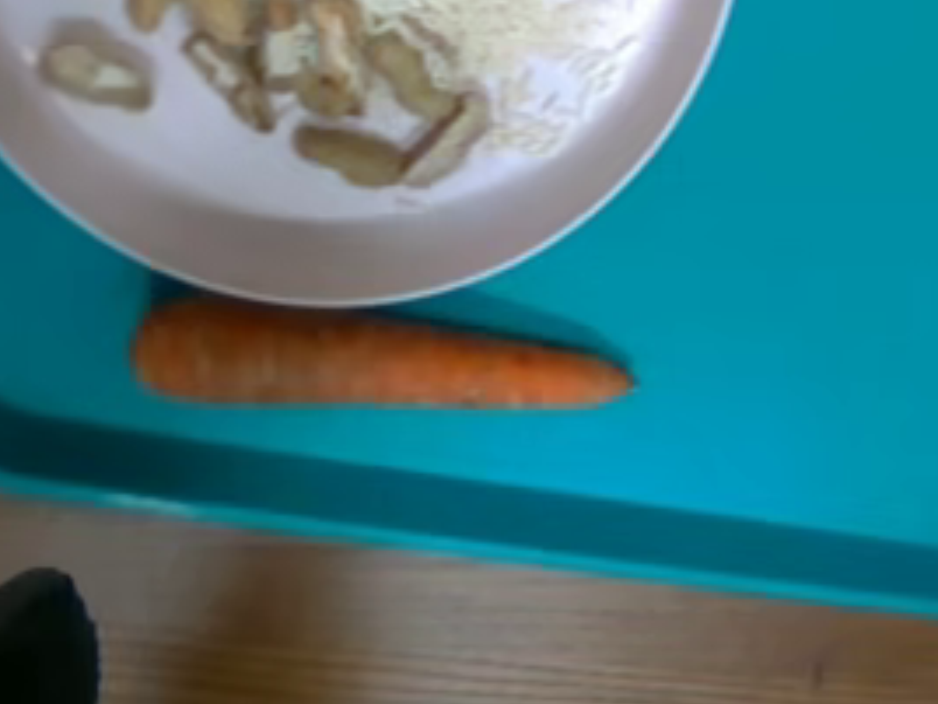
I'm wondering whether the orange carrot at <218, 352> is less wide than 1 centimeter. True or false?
False.
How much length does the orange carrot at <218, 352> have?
12.8 centimeters.
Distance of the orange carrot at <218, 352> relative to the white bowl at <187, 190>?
4.0 centimeters.
